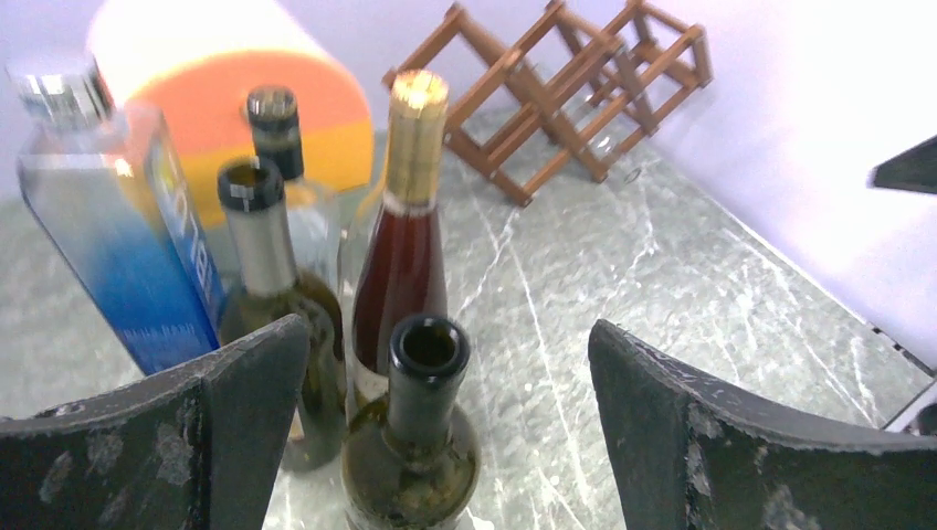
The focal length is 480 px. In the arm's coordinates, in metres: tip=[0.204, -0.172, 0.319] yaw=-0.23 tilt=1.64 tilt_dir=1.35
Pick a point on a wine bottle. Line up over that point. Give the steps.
Wine bottle: at (274, 293)
Spot straight below the gripper: (435, 374)
Offset right in the image ≈ -0.085 m
Offset up in the image ≈ 0.078 m
Image right, in the arm's axes = (cos(yaw), sin(yaw)) = (cos(-0.23), sin(-0.23)) = (0.974, -0.228)
Image up, in the arm's axes = (-sin(yaw), cos(yaw)) = (0.228, 0.974)
Move = offset right × image right + offset up × image up = -0.085 × (0.974, -0.228) + 0.078 × (0.228, 0.974) = (-0.065, 0.095) m
New position = tip + move = (0.204, -0.172) + (-0.065, 0.095) = (0.139, -0.077) m
Distance to move = √((-0.065)² + 0.095²) = 0.115 m
Already lined up (within 0.02 m)? 0.115 ≥ 0.02, so no
